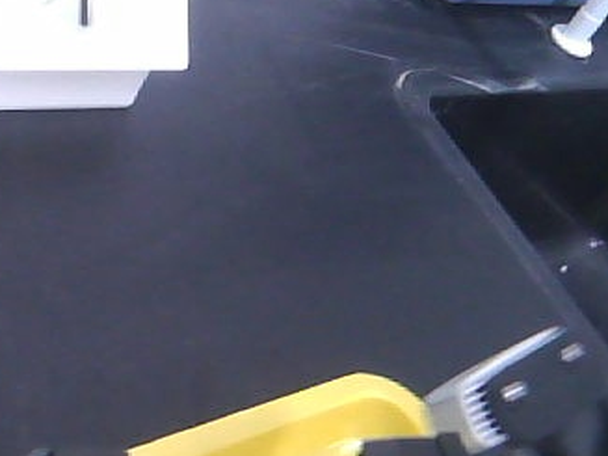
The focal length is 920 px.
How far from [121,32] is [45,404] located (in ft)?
0.79

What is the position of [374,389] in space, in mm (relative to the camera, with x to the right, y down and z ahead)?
(38, 86, 484)

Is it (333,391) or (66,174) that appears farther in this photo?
(66,174)

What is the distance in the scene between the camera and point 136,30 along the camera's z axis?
0.56 metres

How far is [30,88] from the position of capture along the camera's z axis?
0.55m

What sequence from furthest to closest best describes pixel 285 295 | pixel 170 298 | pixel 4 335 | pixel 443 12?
1. pixel 443 12
2. pixel 285 295
3. pixel 170 298
4. pixel 4 335

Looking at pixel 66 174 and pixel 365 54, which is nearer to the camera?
pixel 66 174

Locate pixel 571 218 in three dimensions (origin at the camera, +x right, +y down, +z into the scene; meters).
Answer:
(0.290, -0.009, 1.018)

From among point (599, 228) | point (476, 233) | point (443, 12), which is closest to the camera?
point (476, 233)

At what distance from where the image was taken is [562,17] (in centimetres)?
96.3

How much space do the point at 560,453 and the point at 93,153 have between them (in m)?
0.35

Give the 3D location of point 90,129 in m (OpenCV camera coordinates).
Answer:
(-0.135, -0.062, 0.578)

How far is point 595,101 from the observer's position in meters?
0.92

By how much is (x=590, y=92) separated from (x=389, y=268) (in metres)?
0.39

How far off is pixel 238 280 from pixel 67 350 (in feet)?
0.40

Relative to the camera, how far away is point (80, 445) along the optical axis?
42.4 centimetres

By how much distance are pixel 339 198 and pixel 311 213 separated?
1.27 inches

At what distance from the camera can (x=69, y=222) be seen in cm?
51.8

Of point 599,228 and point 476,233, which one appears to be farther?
point 599,228

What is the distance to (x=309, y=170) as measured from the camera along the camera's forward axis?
25.35 inches

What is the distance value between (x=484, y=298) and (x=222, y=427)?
261 mm

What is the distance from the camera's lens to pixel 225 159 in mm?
616

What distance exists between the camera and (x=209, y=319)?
0.51 m
